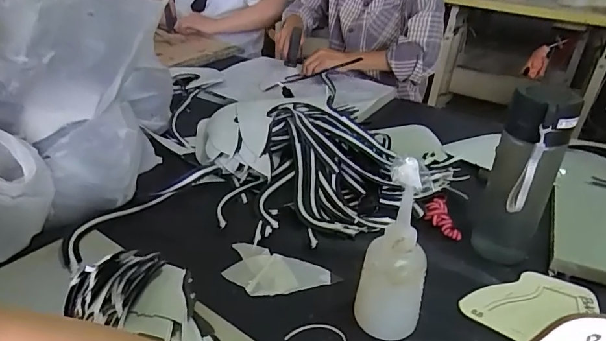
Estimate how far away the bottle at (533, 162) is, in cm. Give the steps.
Edge pixels: (553, 84), (494, 261)
True size ~ 21.7 cm
Size in pixels = sqrt((553 - 494)**2 + (261 - 84)**2) = 187 px
Focal length ~ 430 px
Distance = focal length * true size / size in pixels = 430 * 21.7 / 187 = 49.9 cm
